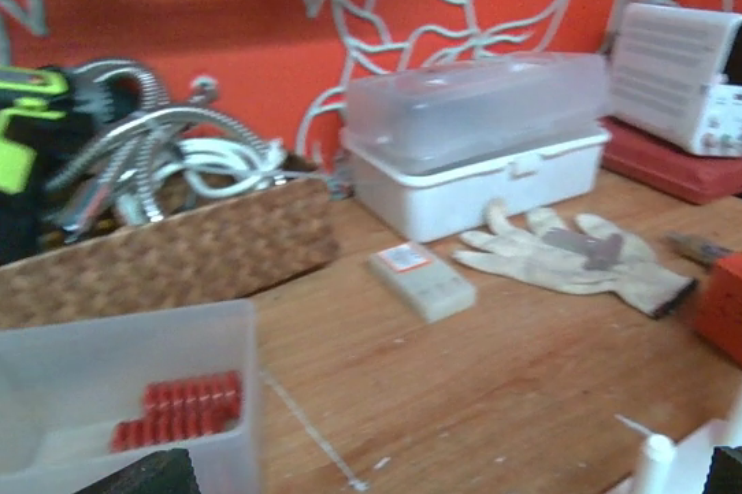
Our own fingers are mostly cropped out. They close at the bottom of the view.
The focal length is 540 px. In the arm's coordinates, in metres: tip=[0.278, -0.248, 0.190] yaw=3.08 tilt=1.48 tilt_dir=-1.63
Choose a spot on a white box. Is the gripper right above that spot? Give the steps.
White box: pixel (434, 205)
Going straight down, the gripper lands: below the picture
Offset right in the picture ≈ -0.015 m
Offset up in the picture ≈ 0.402 m
Picture right, in the arm's axes = (cos(yaw), sin(yaw)) = (cos(3.08), sin(3.08)) = (-0.998, 0.062)
Picture up, in the arm's axes = (-sin(yaw), cos(yaw)) = (-0.062, -0.998)
Move = offset right · picture right + offset up · picture up = -0.015 · (-0.998, 0.062) + 0.402 · (-0.062, -0.998) = (-0.010, -0.402) m
Goal = tip + move = (0.278, -0.248) + (-0.010, -0.402) = (0.268, -0.650) m
Distance to move = √((-0.010)² + (-0.402)²) = 0.402 m
Lined up (within 0.02 m)? 0.402 ≥ 0.02, so no
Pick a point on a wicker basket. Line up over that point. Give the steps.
Wicker basket: pixel (227, 249)
Going straight down, the gripper lands: below the picture
Offset right in the picture ≈ -0.168 m
Offset up in the picture ≈ 0.294 m
Picture right, in the arm's axes = (cos(yaw), sin(yaw)) = (cos(3.08), sin(3.08)) = (-0.998, 0.062)
Picture up, in the arm's axes = (-sin(yaw), cos(yaw)) = (-0.062, -0.998)
Move = offset right · picture right + offset up · picture up = -0.168 · (-0.998, 0.062) + 0.294 · (-0.062, -0.998) = (0.149, -0.304) m
Goal = tip + move = (0.278, -0.248) + (0.149, -0.304) = (0.427, -0.552) m
Distance to move = √(0.149² + (-0.304)²) = 0.339 m
Lined up to begin with (within 0.02 m)? 0.339 ≥ 0.02, so no
